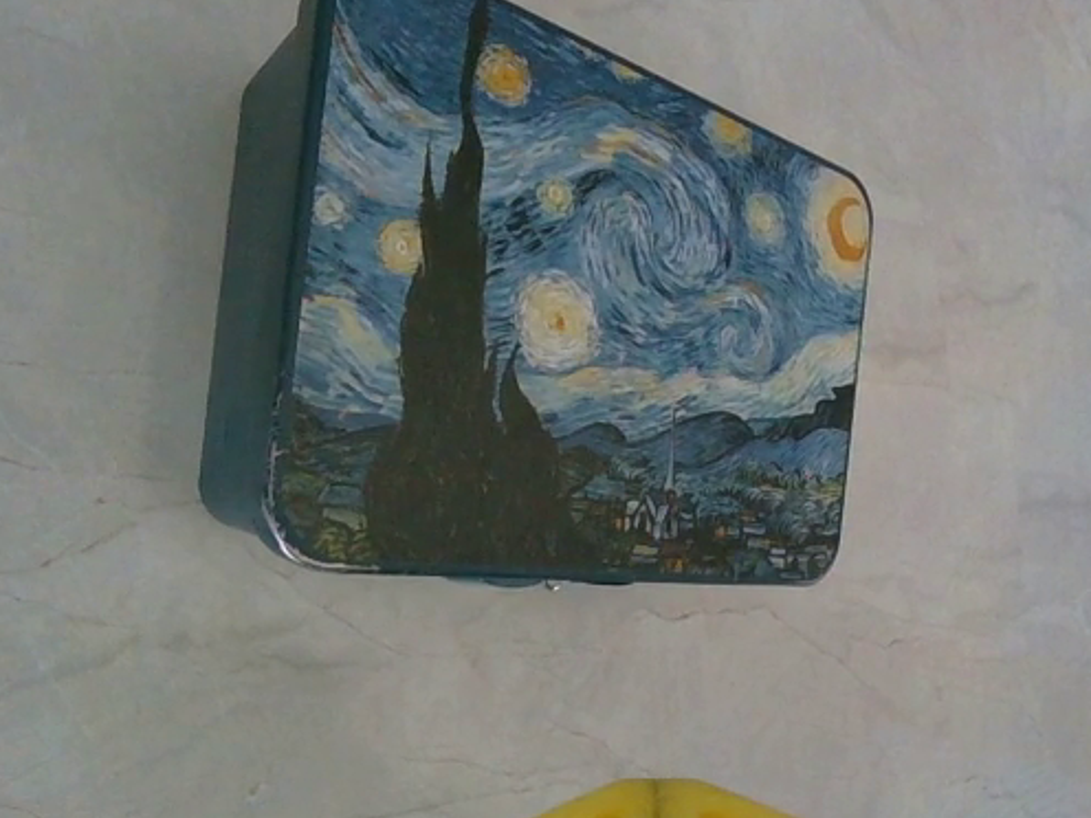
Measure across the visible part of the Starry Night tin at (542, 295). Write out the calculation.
True size ≈ 12.8 cm
Endpoints: (514, 578), (569, 33)
Apparent size = √((569 − 514)² + (578 − 33)²) = 548 px
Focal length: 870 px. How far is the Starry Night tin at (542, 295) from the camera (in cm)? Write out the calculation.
Depth = focal length × true size ÷ apparent size = 870 × 12.8 ÷ 548 = 20.3 cm
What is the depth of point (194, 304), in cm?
22.2
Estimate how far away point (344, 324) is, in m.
0.173
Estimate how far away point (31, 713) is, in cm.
20.5
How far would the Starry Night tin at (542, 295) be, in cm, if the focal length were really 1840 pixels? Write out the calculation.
Depth = focal length × true size ÷ apparent size = 1840 × 12.8 ÷ 548 = 43.0 cm
